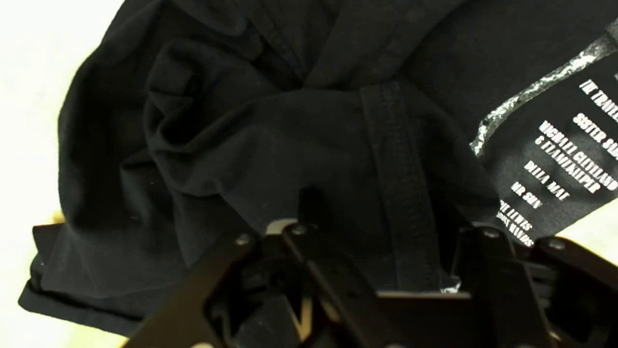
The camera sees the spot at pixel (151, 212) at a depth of 8 inches.
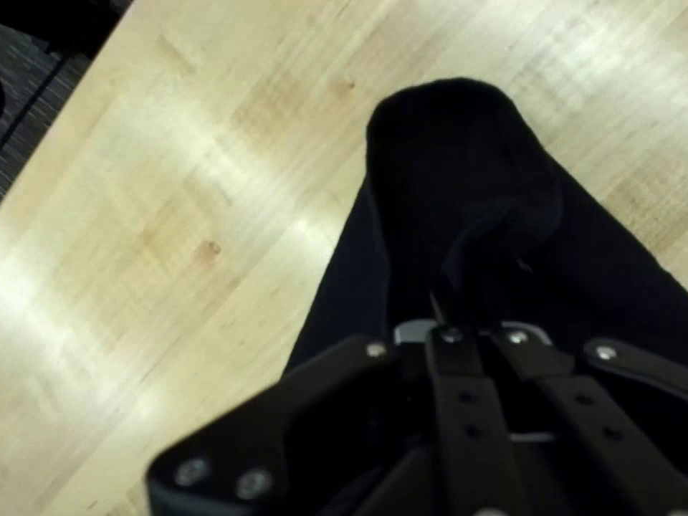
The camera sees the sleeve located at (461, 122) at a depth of 7 inches.
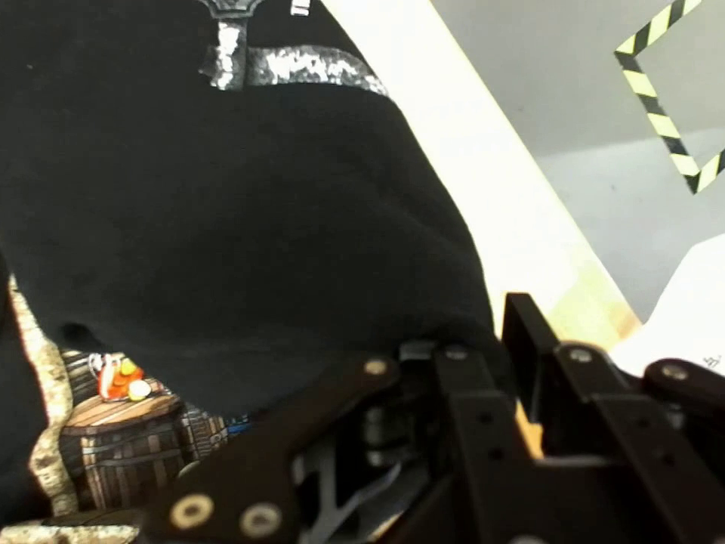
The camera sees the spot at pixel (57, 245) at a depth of 7 inches.
